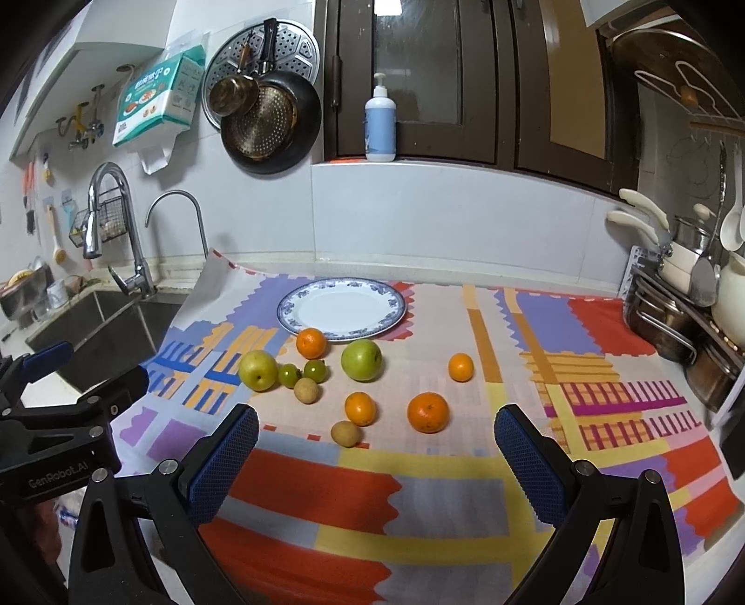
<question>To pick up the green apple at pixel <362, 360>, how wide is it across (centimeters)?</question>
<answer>4.9 cm.</answer>
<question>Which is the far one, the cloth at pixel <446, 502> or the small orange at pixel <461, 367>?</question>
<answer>The small orange.</answer>
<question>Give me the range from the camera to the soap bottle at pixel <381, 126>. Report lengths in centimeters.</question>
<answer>44.2 cm.</answer>
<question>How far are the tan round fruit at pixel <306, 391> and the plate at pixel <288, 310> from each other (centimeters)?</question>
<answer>20.9 cm.</answer>
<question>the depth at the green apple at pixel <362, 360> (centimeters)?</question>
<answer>32.1 cm.</answer>
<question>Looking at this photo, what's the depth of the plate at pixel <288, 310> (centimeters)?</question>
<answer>47.3 cm.</answer>
